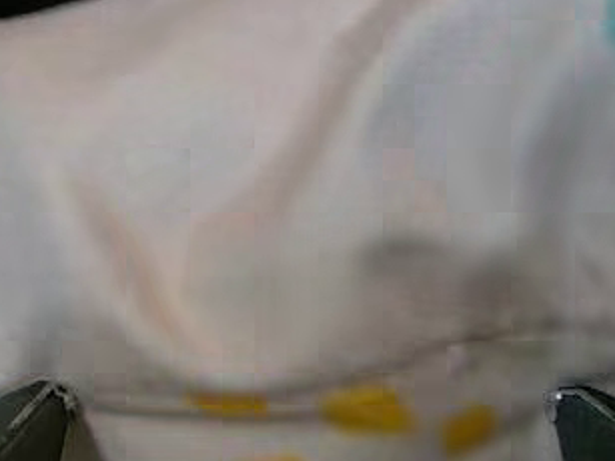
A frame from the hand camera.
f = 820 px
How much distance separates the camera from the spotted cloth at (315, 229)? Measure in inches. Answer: 4.0
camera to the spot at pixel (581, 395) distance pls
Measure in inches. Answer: 3.8
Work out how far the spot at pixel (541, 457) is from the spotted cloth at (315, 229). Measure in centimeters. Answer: 4.1
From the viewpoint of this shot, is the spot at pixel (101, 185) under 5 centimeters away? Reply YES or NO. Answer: NO.
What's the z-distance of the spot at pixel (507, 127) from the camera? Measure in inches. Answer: 4.0
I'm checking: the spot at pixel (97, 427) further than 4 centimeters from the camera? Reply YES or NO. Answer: YES.
